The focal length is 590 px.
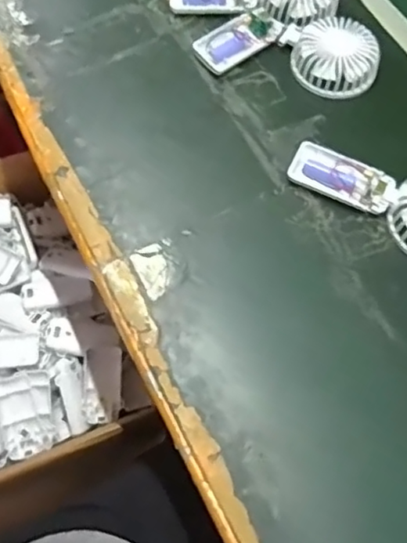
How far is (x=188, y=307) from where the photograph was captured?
1.676ft

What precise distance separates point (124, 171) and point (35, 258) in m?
0.31

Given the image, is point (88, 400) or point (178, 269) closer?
point (178, 269)

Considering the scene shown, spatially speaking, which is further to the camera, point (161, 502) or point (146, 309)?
point (161, 502)

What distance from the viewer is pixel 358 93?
595 mm

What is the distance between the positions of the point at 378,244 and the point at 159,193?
0.21 metres

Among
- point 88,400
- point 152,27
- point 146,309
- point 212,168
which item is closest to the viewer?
point 146,309

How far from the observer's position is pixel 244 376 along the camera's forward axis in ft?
1.60

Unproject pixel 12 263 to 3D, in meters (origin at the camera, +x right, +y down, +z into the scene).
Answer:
(-0.256, -0.011, 0.796)

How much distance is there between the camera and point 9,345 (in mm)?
747

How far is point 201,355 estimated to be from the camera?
493mm

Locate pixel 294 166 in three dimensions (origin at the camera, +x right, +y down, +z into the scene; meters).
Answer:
(0.086, -0.099, 0.553)

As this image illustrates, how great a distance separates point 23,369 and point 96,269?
0.877ft

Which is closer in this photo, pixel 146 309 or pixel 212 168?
pixel 146 309

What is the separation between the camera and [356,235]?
1.759 feet

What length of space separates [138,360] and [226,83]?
299mm

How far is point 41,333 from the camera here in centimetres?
74.4

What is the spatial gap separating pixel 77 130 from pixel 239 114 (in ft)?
0.53

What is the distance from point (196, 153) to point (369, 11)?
10.72 inches

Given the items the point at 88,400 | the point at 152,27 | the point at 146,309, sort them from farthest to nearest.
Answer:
the point at 88,400 > the point at 152,27 > the point at 146,309

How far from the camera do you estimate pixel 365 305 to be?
0.52m

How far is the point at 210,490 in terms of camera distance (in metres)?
0.45

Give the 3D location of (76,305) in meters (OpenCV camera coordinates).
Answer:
(-0.166, 0.044, 0.779)
